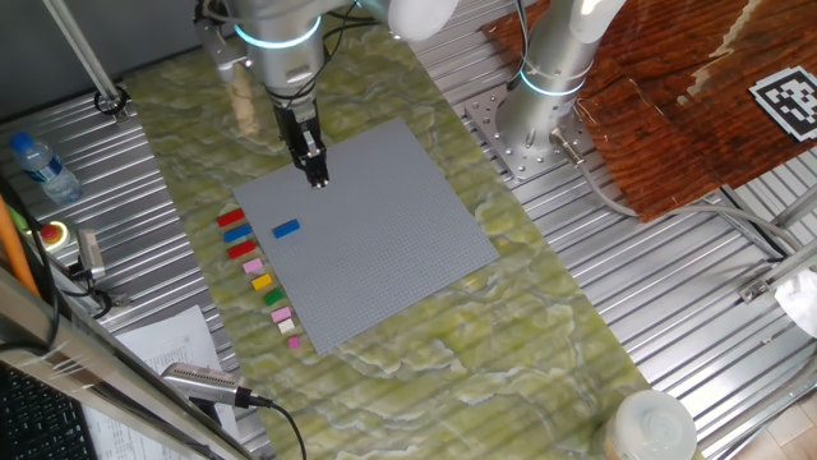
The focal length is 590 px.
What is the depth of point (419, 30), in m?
0.645
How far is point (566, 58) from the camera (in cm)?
100.2
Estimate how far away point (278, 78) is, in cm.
72.7
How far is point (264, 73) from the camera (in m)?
0.724
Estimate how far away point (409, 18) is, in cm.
62.4
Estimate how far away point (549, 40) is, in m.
0.989
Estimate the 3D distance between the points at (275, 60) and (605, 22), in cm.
55.6
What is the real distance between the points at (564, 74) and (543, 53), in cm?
5.8
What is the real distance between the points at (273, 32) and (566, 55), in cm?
54.1
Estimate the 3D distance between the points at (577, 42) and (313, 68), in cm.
47.3
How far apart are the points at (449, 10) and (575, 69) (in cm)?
44.6
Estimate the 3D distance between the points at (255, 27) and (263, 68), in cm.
6.6
